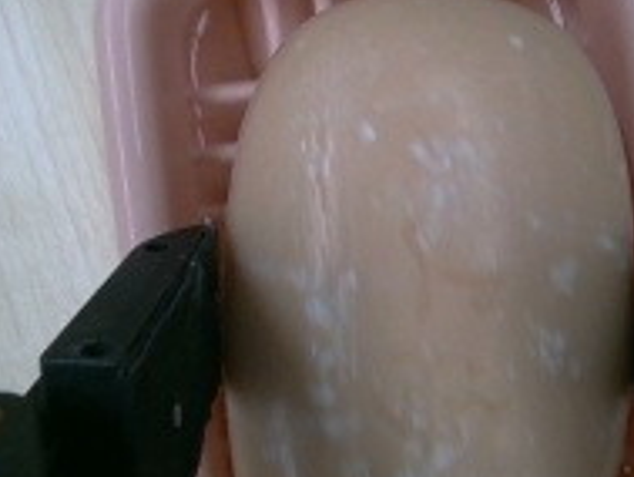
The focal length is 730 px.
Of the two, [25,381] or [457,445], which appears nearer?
[457,445]

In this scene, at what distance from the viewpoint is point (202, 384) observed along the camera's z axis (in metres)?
0.08

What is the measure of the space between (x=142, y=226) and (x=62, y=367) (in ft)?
0.14

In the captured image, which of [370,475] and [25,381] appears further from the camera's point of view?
[25,381]

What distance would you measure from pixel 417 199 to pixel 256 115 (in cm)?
2.2

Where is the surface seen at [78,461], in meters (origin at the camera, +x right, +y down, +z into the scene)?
(-0.021, 0.020, 0.066)

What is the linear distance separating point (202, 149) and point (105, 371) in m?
0.05

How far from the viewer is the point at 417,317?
76mm

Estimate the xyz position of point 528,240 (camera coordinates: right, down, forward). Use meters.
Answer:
(0.022, 0.000, 0.076)

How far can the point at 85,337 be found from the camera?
0.07 metres

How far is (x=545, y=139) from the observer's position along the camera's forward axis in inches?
3.03

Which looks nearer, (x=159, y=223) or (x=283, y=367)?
(x=283, y=367)

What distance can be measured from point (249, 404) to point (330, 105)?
0.04 m

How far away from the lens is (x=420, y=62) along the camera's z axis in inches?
3.05

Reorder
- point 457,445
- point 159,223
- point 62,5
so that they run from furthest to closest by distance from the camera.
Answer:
point 62,5, point 159,223, point 457,445

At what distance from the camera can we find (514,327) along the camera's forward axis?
0.08 m

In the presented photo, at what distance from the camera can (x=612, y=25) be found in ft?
0.35

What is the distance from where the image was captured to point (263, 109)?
83 mm

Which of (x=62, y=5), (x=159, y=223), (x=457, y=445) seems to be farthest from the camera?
(x=62, y=5)

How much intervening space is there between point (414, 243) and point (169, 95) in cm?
5.0

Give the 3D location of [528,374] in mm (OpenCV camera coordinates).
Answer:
(23, 14, 77)

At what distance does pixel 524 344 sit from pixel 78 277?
92mm

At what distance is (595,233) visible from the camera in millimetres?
79
